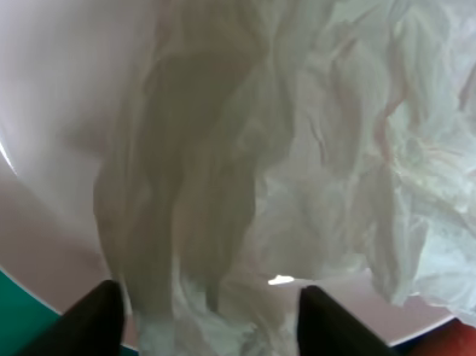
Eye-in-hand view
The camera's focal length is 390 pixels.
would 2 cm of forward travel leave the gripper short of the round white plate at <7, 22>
Yes

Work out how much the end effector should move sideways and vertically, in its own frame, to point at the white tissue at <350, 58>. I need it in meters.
You'd move 0.035 m to the right and 0.053 m up.

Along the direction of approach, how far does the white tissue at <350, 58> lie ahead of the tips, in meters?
0.026 m in the pointing direction.

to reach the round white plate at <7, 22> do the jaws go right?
No

